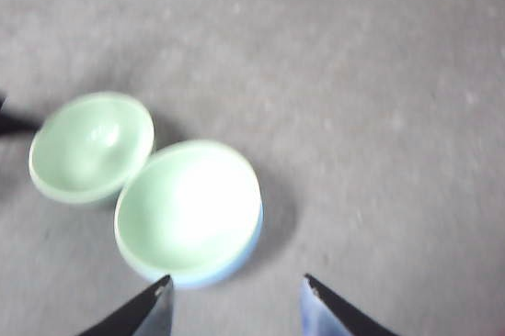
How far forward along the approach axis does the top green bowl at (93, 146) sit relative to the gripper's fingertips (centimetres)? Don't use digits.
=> thirty-seven centimetres
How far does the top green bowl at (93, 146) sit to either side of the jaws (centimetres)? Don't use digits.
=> seventeen centimetres left
